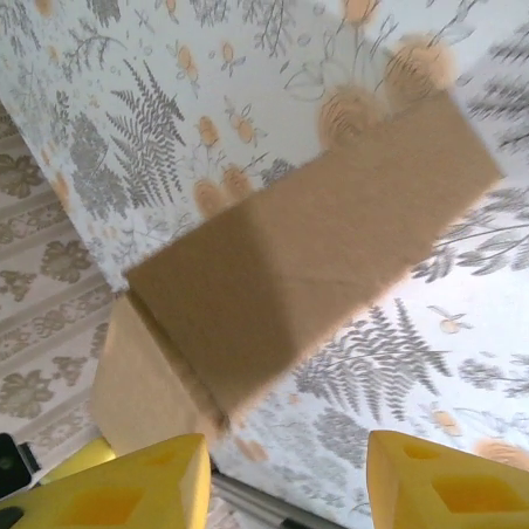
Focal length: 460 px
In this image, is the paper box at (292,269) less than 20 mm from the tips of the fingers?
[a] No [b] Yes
[a] No
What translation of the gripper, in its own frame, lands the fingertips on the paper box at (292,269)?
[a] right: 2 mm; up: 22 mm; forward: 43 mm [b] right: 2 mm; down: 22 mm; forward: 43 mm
[a] right: 2 mm; up: 22 mm; forward: 43 mm
